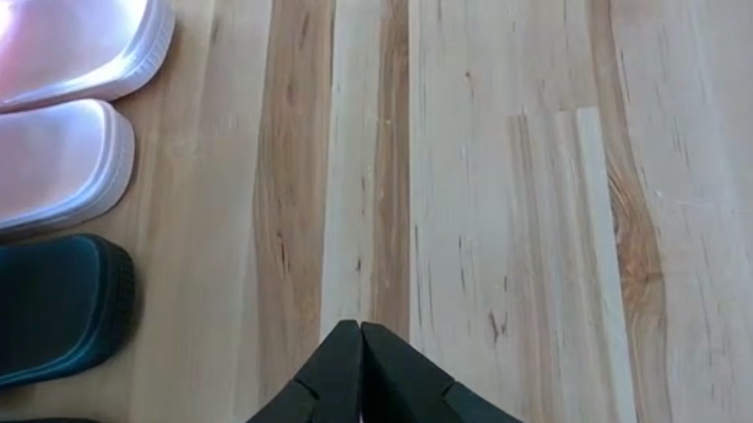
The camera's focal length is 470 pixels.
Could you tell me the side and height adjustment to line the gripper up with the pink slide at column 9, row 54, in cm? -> 23.9 left, 8.3 up
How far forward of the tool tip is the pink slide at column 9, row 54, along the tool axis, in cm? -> 27.0
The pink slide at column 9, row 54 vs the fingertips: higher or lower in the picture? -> higher
